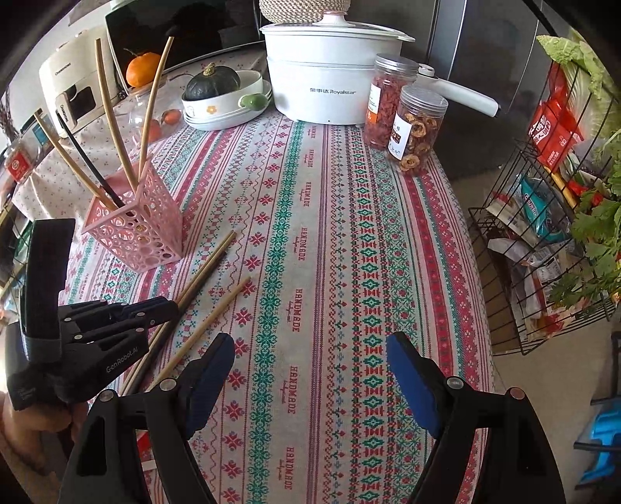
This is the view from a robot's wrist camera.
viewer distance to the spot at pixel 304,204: 0.27 m
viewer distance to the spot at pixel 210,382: 0.08 m
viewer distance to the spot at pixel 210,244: 0.25 m
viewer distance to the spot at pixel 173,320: 0.21 m
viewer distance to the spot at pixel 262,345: 0.20 m
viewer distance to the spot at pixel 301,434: 0.16 m
